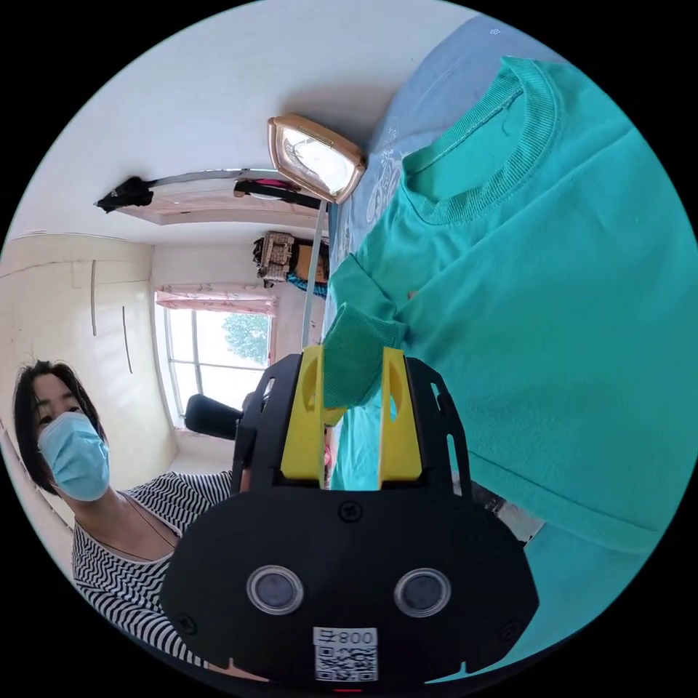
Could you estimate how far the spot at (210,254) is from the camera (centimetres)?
346.6 centimetres
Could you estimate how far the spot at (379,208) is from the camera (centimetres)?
55.7 centimetres
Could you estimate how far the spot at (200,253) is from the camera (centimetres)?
338.1 centimetres
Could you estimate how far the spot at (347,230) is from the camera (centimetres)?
95.6 centimetres
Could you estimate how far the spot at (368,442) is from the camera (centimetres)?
53.6 centimetres
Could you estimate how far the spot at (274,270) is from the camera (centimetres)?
297.0 centimetres
